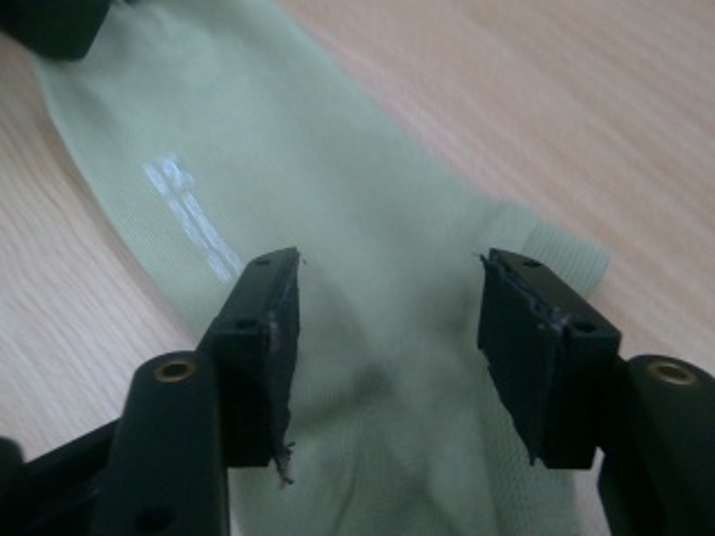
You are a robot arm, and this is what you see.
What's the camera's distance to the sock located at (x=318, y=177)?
11.7 cm

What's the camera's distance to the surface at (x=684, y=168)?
13.9 cm

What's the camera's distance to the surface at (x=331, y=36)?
15.3 cm

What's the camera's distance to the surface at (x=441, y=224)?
11.0 cm

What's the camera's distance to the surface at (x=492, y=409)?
9.4 cm

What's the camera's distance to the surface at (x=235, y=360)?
6.7 cm

